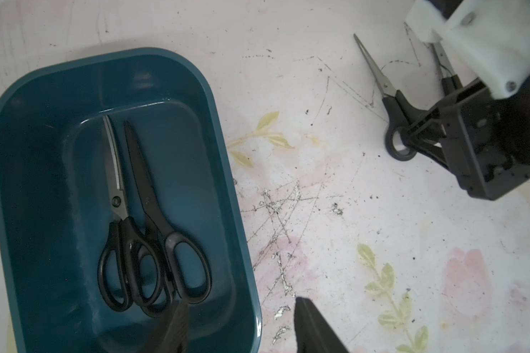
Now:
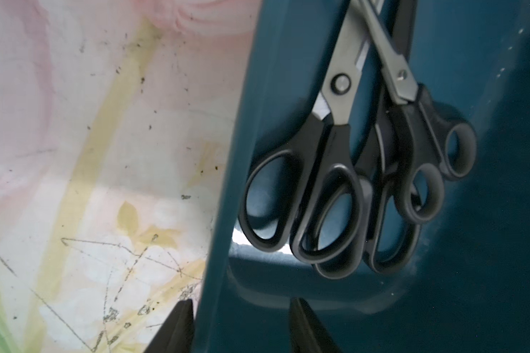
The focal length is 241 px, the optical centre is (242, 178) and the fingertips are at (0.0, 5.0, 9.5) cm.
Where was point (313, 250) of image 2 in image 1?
[145, 299]
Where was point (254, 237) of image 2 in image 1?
[115, 305]
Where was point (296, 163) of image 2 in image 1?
[118, 254]
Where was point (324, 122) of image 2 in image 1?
[117, 222]
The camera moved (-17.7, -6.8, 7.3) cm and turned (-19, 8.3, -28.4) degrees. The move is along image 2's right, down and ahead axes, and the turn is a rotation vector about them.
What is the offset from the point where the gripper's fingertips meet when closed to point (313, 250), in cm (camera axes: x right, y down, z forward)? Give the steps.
Match in image 1: (145, 299)
Lens distortion: small
Corrected for the turn = (145, 299) rotated by (19, -8.3, 28.4) degrees = (83, 152)
Disparity in x = 83 - 313 = -230 px
Pixels from centre = 83 - 242 = -159 px
Depth = (focal length × move right - pixels from centre × move ahead) / disparity = (241 × (-17.7) - (-159) × 7.3) / (-230) = (-4265.7 - (-1160.7)) / (-230) = -3105 / (-230) = 13.5 cm
Right of the camera ≈ 4.0 cm
Down from the camera ≈ 3.8 cm
Offset = (right, down, depth) - fingertips = (4.0, 3.8, 13.5) - (0.0, 5.0, 9.5) = (4.0, -1.2, 4.0) cm
Between the fingers? no
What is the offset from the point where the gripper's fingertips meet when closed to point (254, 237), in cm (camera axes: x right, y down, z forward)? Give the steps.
Match in image 1: (115, 305)
Lens distortion: small
Corrected for the turn = (115, 305) rotated by (19, -8.3, 28.4) degrees = (50, 143)
Disparity in x = 50 - 254 = -204 px
Pixels from centre = 50 - 242 = -192 px
Depth = (focal length × move right - pixels from centre × move ahead) / disparity = (241 × (-17.7) - (-192) × 7.3) / (-204) = (-4265.7 - (-1401.6)) / (-204) = -2864.1 / (-204) = 14.0 cm
Right of the camera ≈ 0.7 cm
Down from the camera ≈ 3.3 cm
Offset = (right, down, depth) - fingertips = (0.7, 3.3, 14.0) - (0.0, 5.0, 9.5) = (0.7, -1.7, 4.5) cm
Between the fingers? no
